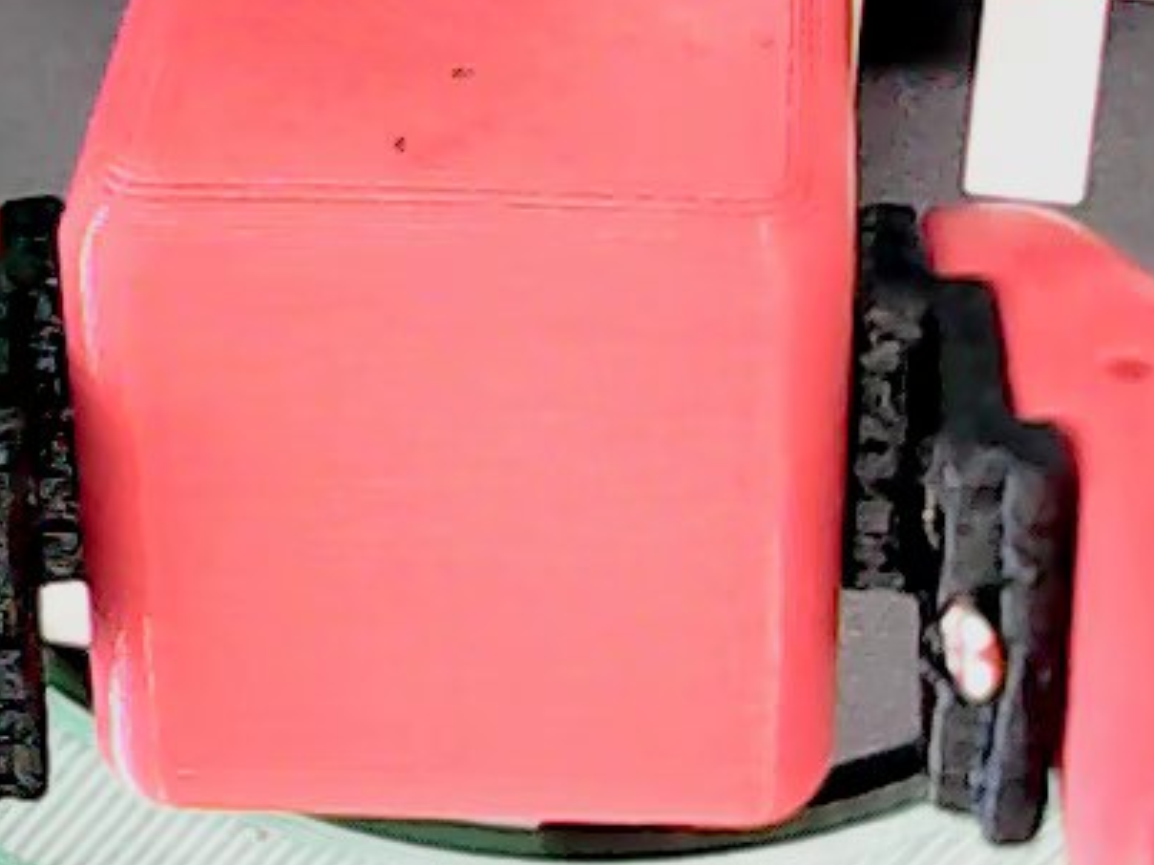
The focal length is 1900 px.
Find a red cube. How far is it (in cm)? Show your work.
Position in the image: (459, 239)
Endpoints: (72, 344), (845, 363)
Apparent size = √((845 - 72)² + (363 - 344)²) = 773 px
Real size ≈ 4.8 cm
Depth = focal length × real size / apparent size = 1900 × 4.8 / 773 = 11.8 cm
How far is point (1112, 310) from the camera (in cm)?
12.0
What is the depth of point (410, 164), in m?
0.12
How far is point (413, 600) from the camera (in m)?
0.12
